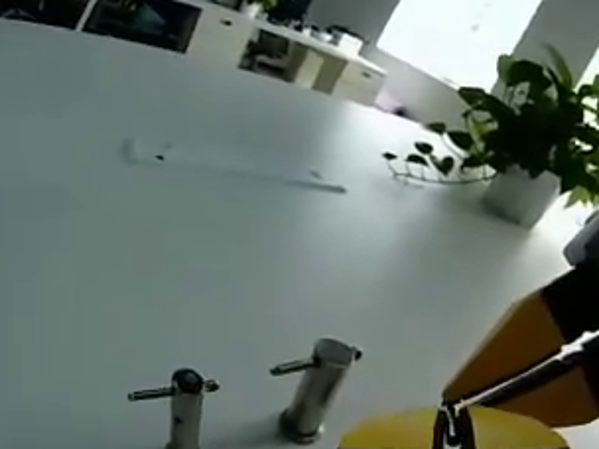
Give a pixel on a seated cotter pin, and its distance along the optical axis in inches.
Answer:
x=152, y=392, 5.8in
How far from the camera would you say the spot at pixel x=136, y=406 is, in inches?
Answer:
7.7in
